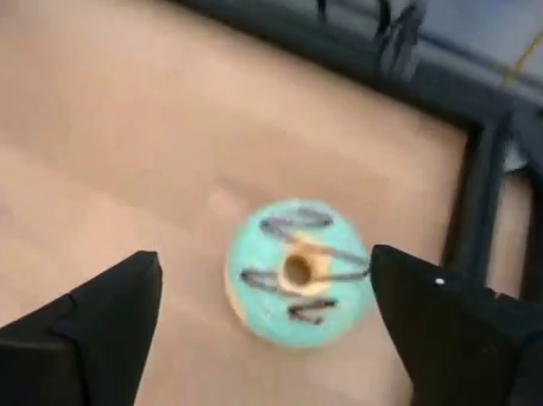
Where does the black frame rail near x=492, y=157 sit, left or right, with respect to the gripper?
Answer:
Easy: right.
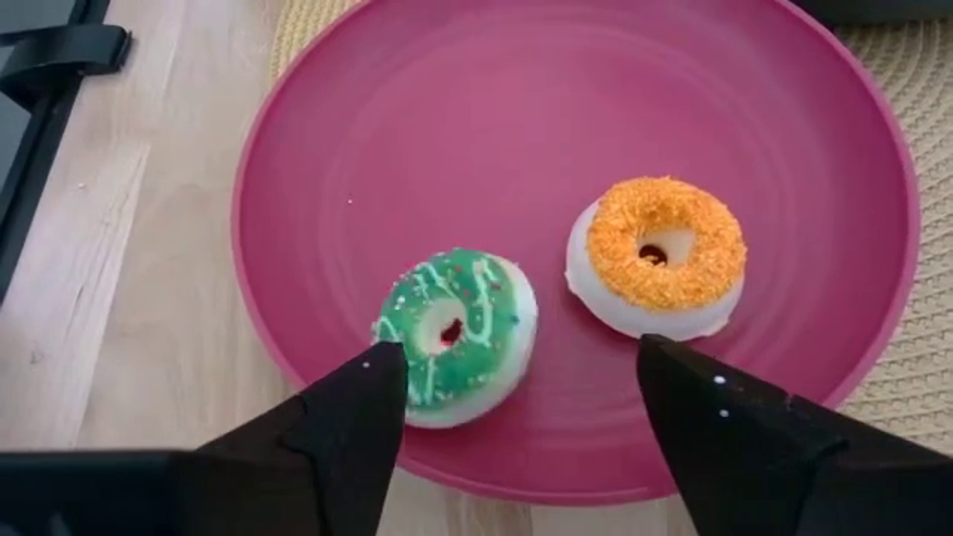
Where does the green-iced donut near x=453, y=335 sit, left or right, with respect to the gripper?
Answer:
Easy: left.
